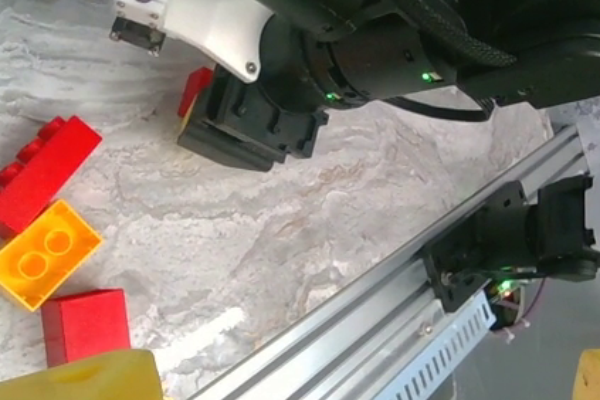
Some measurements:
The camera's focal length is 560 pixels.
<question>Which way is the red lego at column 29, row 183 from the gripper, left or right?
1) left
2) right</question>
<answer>1) left</answer>
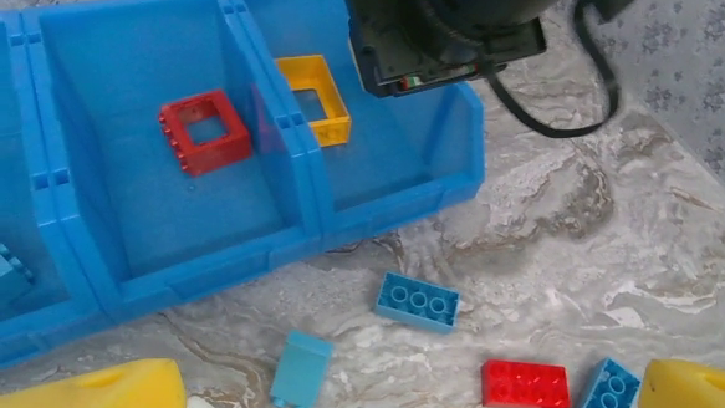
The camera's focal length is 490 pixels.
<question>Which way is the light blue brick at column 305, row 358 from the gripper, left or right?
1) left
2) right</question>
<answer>1) left</answer>
